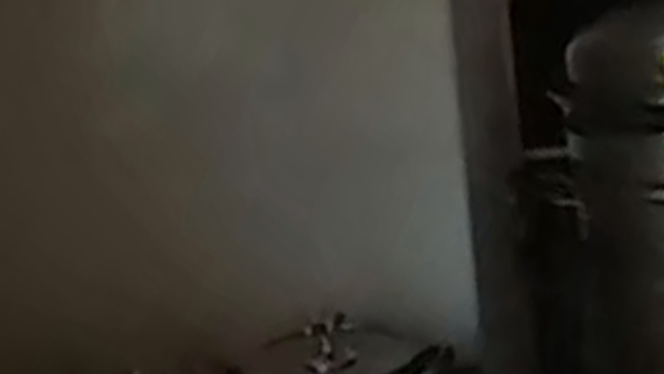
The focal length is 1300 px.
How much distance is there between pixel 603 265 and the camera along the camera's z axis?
36.92 inches

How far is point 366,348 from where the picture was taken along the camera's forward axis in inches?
48.63

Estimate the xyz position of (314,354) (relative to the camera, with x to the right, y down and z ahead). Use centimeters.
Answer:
(-1.6, 15.4, 121.3)

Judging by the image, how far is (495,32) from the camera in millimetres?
1090

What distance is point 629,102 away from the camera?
0.847 meters

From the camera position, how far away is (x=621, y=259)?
35.93 inches

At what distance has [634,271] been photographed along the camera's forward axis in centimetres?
91.0

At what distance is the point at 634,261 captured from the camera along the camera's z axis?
902mm

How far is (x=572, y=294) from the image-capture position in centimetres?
100.5

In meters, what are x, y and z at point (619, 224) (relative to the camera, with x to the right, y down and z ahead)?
(0.200, 0.026, 0.906)

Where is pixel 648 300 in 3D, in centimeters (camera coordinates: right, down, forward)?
(22.0, 7.8, 90.8)

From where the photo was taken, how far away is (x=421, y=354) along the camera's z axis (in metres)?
1.233
